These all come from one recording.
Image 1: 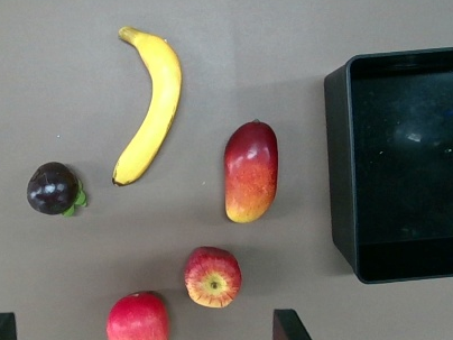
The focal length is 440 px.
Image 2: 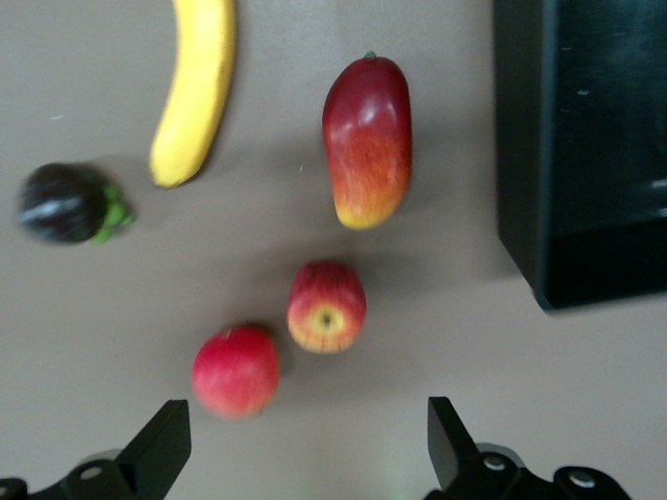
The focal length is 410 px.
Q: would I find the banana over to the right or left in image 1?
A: left
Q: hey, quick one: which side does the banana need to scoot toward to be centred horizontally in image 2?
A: right
